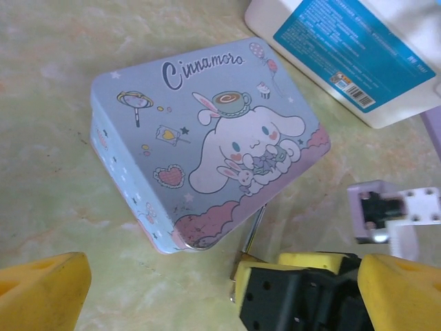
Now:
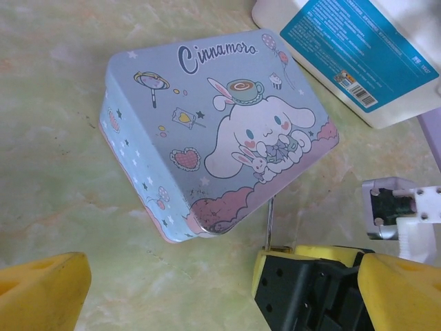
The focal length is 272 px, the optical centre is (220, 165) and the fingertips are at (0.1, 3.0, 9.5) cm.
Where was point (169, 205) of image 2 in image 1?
[157, 220]
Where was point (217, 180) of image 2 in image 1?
[202, 195]
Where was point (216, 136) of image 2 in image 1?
[200, 152]
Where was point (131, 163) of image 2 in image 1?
[120, 179]
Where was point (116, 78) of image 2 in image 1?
[99, 100]
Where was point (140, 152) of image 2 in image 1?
[127, 170]
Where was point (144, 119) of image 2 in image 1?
[127, 139]
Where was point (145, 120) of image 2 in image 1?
[128, 140]
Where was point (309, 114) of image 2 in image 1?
[299, 122]
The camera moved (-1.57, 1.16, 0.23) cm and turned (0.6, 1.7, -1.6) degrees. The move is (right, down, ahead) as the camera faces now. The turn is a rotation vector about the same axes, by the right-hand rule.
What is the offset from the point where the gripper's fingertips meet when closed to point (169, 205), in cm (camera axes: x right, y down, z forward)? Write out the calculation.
In image 1: (157, 220)
Lens distortion: small
Without the rotation = (157, 220) rotated by (-0.6, -1.7, 1.6) degrees = (147, 221)
Disparity in x = 147 − 169 = -22 px
Pixels from centre = 147 − 220 = -73 px
Depth = (focal length × move right − pixels from centre × move ahead) / disparity = (272 × (-1.57) − (-73) × 0.23) / (-22) = (-427.04 − (-16.79)) / (-22) = -410.25 / (-22) = 18.6 cm
Right of the camera = (x − centre x) × depth / focal length = (169 − 220) × 18.6 / 272 = -3.5 cm
Down from the camera = (y − centre y) × depth / focal length = (205 − 165) × 18.6 / 272 = 2.7 cm
Offset = (right, down, depth) − fingertips = (-3.5, 2.7, 18.6) − (0.1, 3.0, 9.5) = (-3.6, -0.3, 9.1) cm
Between the fingers? no
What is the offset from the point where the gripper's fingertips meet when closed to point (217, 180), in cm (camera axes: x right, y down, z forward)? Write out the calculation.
In image 1: (202, 195)
Lens distortion: small
Without the rotation = (202, 195) rotated by (-0.6, -1.7, 1.6) degrees = (193, 197)
Disparity in x = 193 − 217 = -24 px
Pixels from centre = 193 − 220 = -27 px
Depth = (focal length × move right − pixels from centre × move ahead) / disparity = (272 × (-1.57) − (-27) × 0.23) / (-24) = (-427.04 − (-6.21)) / (-24) = -420.83 / (-24) = 17.5 cm
Right of the camera = (x − centre x) × depth / focal length = (217 − 220) × 17.5 / 272 = -0.2 cm
Down from the camera = (y − centre y) × depth / focal length = (180 − 165) × 17.5 / 272 = 1.0 cm
Offset = (right, down, depth) − fingertips = (-0.2, 1.0, 17.5) − (0.1, 3.0, 9.5) = (-0.3, -2.0, 8.0) cm
Between the fingers? no
